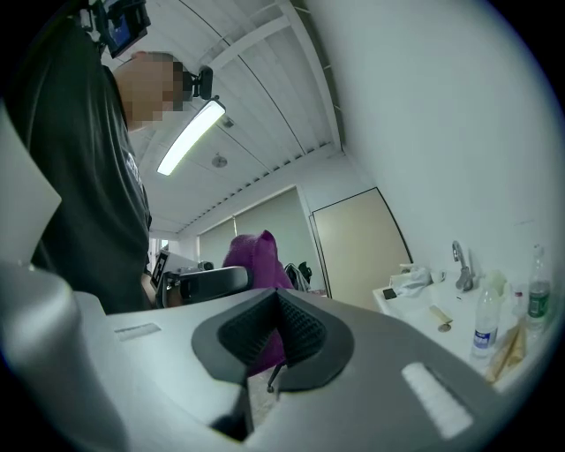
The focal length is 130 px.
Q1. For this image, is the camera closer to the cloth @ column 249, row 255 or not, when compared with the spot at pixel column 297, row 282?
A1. yes

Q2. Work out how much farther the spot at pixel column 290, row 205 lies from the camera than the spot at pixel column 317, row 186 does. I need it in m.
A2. 0.37 m, approximately.

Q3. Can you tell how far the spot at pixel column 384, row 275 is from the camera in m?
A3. Approximately 1.11 m.

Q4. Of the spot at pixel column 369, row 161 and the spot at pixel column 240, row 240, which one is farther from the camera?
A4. The spot at pixel column 369, row 161 is farther.

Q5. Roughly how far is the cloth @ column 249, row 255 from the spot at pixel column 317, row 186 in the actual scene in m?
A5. Around 2.27 m, point to point.

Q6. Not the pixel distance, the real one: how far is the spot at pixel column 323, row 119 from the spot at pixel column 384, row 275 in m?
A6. The distance is about 2.16 m.

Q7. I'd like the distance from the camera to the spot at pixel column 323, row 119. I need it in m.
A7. It's 1.63 m away.

